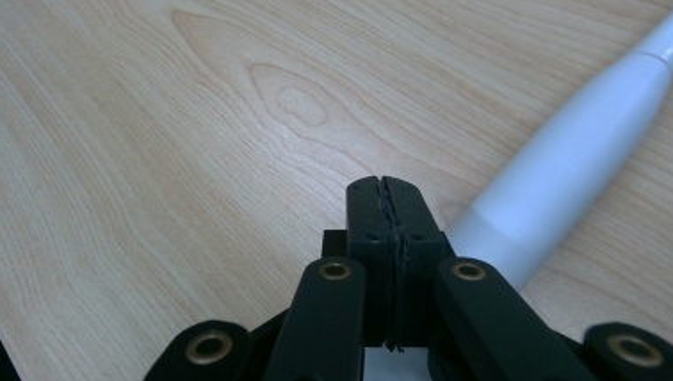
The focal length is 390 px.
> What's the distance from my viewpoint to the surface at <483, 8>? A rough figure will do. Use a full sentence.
The surface at <483, 8> has a depth from the camera of 155 millimetres.
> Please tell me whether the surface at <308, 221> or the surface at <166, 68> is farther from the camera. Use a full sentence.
Of the pair the surface at <308, 221> and the surface at <166, 68>, the one farther out is the surface at <166, 68>.
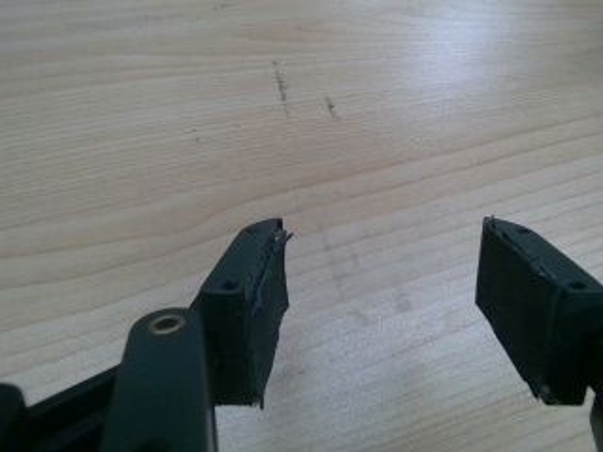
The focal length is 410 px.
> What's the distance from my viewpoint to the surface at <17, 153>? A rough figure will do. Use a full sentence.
The surface at <17, 153> has a depth from the camera of 185 millimetres.
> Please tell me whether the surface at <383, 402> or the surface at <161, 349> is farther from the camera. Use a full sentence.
Of the pair the surface at <383, 402> and the surface at <161, 349>, the one farther out is the surface at <383, 402>.
